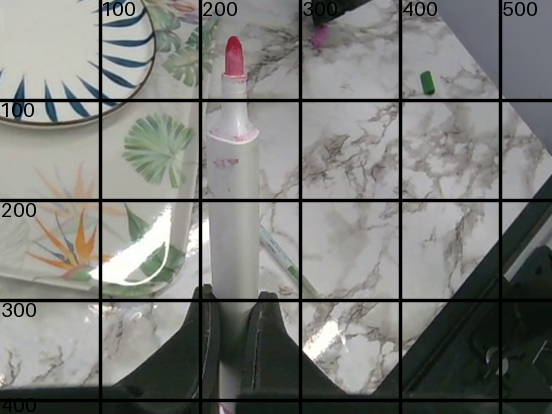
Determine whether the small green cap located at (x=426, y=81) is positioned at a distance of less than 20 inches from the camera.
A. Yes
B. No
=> B. No
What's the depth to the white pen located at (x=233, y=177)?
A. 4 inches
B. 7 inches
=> A. 4 inches
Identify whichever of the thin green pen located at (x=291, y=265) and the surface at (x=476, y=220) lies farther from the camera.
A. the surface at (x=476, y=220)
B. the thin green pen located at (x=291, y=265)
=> A. the surface at (x=476, y=220)
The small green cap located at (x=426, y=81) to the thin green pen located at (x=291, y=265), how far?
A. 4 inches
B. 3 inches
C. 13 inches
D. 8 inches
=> C. 13 inches
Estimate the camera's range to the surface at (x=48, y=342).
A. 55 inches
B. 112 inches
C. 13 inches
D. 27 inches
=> C. 13 inches
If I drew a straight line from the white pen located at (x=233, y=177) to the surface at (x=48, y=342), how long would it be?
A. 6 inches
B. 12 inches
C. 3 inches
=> B. 12 inches
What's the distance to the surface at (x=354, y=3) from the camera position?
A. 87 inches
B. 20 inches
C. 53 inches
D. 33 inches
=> B. 20 inches
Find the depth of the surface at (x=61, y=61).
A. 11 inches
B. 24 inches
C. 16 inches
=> C. 16 inches
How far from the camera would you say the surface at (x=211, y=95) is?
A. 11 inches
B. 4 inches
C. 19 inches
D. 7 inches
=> C. 19 inches
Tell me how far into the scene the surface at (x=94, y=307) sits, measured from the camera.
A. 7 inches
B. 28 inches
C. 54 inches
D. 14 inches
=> D. 14 inches
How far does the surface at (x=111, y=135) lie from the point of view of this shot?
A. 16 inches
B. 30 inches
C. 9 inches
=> A. 16 inches
